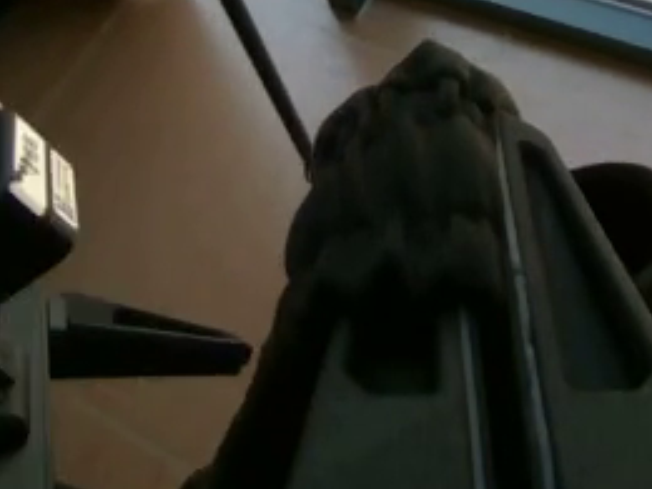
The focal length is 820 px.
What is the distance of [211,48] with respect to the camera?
5.887 feet

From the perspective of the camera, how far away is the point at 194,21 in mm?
1843

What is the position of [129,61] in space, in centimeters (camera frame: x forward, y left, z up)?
(184.9, 43.6, 41.3)

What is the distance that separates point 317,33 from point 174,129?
0.362 metres

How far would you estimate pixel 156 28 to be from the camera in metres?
1.865

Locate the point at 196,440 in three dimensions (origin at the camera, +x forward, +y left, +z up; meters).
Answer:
(1.425, 0.211, -0.323)

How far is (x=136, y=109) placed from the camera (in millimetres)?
1789

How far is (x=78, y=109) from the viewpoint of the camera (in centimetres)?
183.6

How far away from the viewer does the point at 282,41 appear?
173.9 cm

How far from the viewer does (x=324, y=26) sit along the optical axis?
1.728 m

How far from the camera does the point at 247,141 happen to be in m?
1.673

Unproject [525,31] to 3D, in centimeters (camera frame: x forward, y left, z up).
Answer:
(157.9, -40.0, 42.8)

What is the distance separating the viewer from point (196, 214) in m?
1.638
